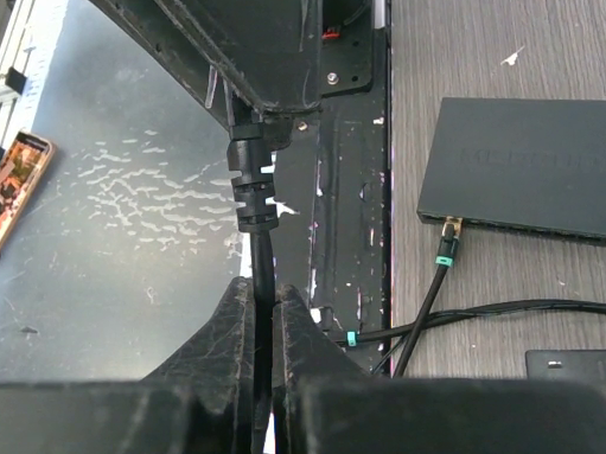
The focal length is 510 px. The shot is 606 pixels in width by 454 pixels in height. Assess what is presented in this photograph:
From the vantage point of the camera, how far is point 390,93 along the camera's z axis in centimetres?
47.0

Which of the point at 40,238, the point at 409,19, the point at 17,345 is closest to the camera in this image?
the point at 409,19

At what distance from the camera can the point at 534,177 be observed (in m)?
0.361

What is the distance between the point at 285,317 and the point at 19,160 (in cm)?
60.2

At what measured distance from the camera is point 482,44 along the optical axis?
44.3cm

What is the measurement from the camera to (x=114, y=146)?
1.872 feet

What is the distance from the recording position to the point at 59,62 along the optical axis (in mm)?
679

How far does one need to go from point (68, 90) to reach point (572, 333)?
0.618 m

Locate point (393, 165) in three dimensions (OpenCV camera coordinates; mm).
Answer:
(74, -51, 433)

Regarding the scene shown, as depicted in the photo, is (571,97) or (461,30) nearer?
(571,97)

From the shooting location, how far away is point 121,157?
0.560m

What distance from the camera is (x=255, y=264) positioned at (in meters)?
0.120

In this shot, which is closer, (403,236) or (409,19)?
(403,236)

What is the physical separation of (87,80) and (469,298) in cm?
53.2

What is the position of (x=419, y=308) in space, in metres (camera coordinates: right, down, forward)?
(0.085, 0.060, 0.382)

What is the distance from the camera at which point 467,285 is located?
375 millimetres

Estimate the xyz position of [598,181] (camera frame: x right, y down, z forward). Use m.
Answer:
(0.193, -0.029, 0.344)

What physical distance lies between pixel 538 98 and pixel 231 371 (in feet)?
1.307

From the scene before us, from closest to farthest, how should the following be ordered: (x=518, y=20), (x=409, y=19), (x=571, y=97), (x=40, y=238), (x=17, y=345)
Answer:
(x=571, y=97) → (x=518, y=20) → (x=409, y=19) → (x=17, y=345) → (x=40, y=238)

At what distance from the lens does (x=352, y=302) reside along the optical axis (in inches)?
15.81

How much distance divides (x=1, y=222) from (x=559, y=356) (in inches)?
22.47

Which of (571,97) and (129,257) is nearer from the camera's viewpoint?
(571,97)

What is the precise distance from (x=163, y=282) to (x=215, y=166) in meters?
0.123
